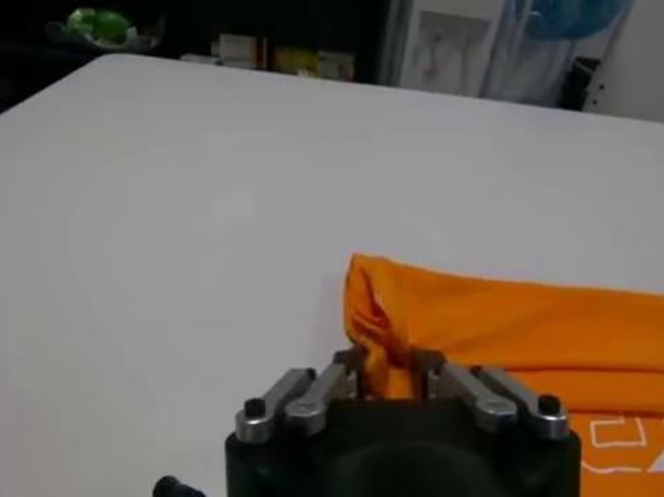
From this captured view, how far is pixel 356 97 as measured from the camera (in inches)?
22.32

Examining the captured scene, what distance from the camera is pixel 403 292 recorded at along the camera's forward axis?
0.875 ft

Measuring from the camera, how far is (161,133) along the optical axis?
16.87 inches

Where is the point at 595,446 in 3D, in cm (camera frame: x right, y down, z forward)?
(12.2, 9.1, 19.5)

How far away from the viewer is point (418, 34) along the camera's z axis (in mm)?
1443

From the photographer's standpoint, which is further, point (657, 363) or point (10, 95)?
point (10, 95)

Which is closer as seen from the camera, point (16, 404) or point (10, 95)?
point (16, 404)

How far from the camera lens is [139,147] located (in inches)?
15.69

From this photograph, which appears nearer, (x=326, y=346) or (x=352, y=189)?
(x=326, y=346)

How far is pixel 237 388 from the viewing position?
0.689 feet

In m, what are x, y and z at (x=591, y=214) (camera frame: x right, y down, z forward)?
(0.230, -0.030, 0.379)

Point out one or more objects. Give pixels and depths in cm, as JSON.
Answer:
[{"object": "T-shirt", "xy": [580, 354], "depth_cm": 24.6}]

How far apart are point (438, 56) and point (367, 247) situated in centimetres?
139.2

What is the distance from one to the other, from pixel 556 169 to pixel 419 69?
119.4 centimetres

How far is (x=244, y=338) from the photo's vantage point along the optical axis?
0.770ft

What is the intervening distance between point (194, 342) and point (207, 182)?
166 mm

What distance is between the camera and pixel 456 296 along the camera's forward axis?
27.0cm

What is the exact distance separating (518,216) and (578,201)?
78 mm
